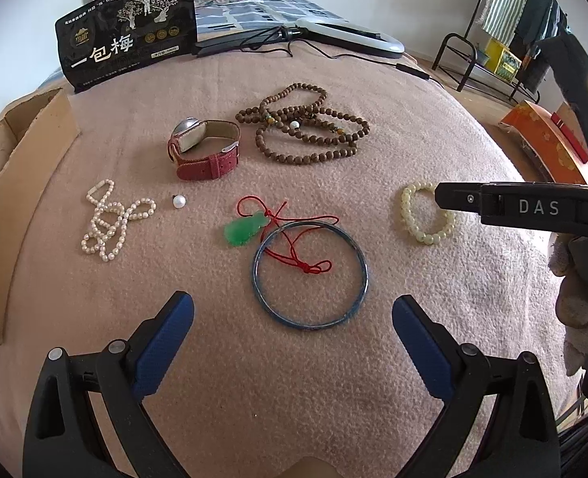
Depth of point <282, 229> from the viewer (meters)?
0.158
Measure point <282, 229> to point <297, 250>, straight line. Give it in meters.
0.017
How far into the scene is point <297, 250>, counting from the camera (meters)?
0.155
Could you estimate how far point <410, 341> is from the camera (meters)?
0.091
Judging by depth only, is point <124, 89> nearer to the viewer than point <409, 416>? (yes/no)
No
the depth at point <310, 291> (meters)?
0.144
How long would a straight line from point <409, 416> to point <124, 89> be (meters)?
0.450
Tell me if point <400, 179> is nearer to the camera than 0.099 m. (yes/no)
No
